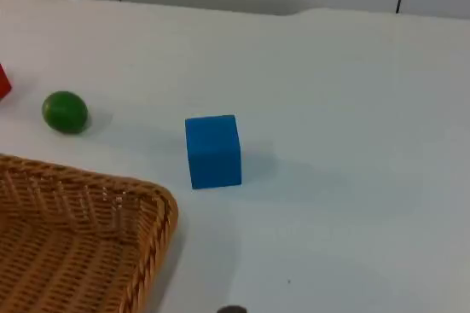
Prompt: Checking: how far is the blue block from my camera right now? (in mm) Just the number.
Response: 479

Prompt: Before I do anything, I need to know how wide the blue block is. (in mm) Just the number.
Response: 49

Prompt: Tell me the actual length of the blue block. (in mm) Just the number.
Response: 70

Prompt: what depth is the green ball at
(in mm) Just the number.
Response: 528

